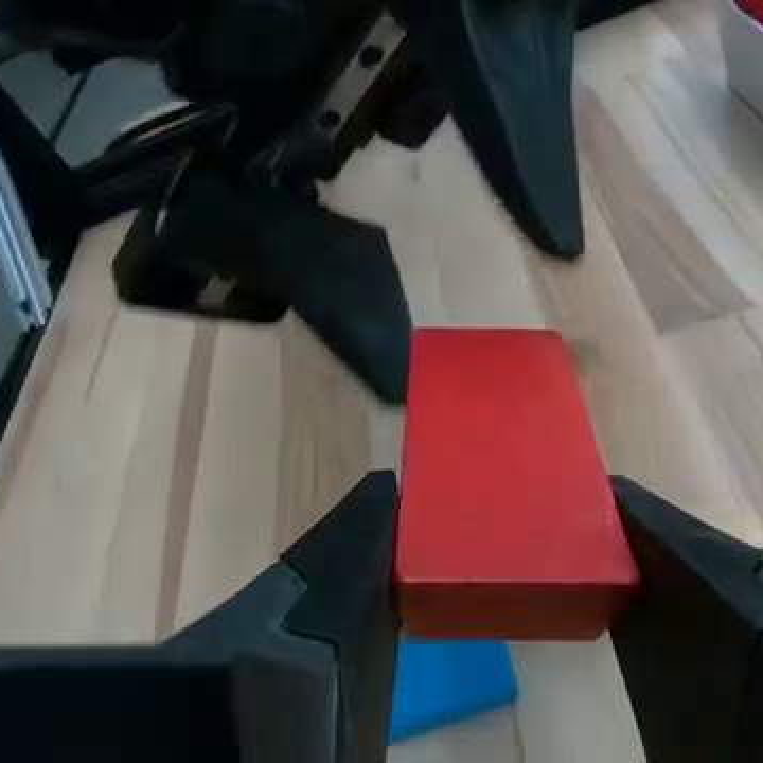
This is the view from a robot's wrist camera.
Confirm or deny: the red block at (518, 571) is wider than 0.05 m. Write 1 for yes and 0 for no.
0
